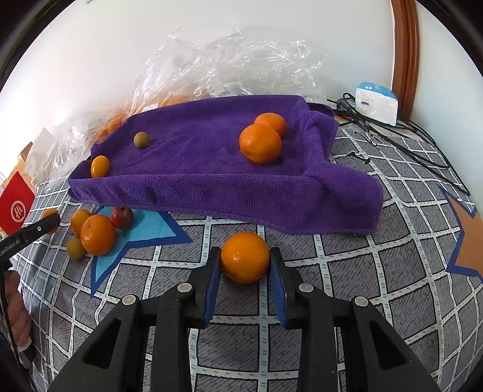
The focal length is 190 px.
1. For my lab report, what is the width of the orange at (x=245, y=255)? Tell me briefly.
The width across the orange at (x=245, y=255) works out to 2.8cm.
2. Which one's nearer, the orange at (x=245, y=255) or the plain purple terry towel at (x=193, y=168)? Use a full sentence.
Between the orange at (x=245, y=255) and the plain purple terry towel at (x=193, y=168), the one closer to the camera is the orange.
